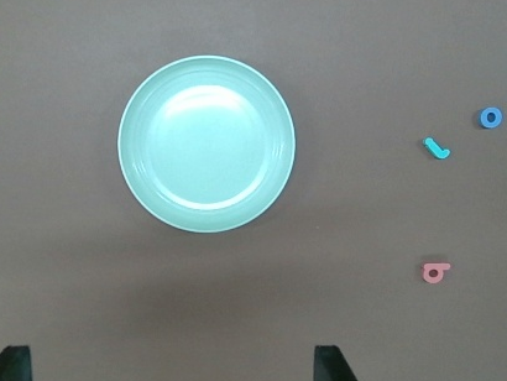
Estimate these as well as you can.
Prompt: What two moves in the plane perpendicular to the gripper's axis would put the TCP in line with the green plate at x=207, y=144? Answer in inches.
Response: Move the gripper 0.5 inches right and 2.5 inches up.

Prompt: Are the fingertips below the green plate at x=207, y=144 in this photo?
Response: Yes.

